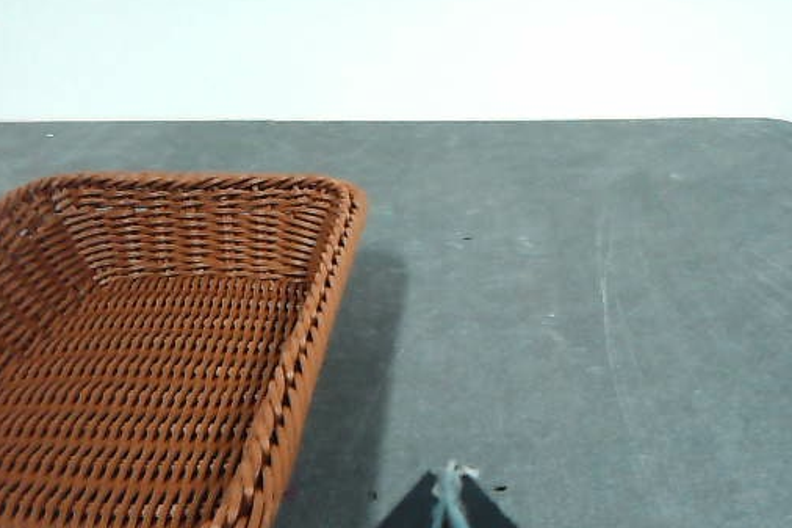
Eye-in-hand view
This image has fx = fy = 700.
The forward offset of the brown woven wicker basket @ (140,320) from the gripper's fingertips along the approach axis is 24.9 cm.
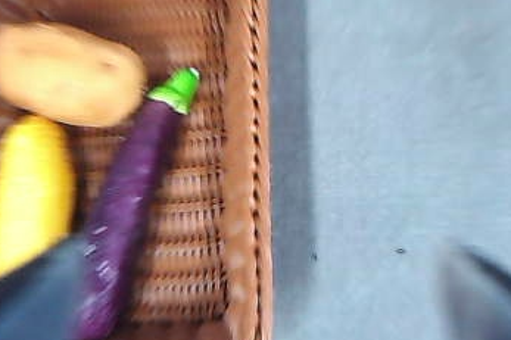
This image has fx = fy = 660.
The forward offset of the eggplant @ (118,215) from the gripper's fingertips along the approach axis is 21.2 cm.
